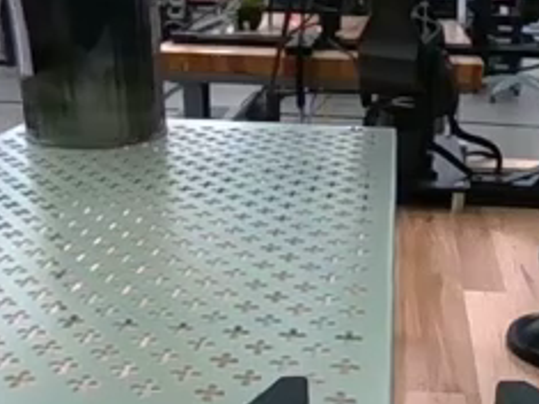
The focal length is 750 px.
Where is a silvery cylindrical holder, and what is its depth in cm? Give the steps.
Pixel: (92, 74)
Opposite edges: (22, 53), (159, 37)
Span in the image = √((159 - 22)² + (53 - 37)²) = 138 px
Real span ≈ 6.9 cm
Depth = focal length × real span / span in the image = 750 × 6.9 / 138 = 37.5 cm
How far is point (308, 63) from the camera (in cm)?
189.4
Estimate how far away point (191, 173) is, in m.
0.358
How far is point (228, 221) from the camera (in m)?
0.298
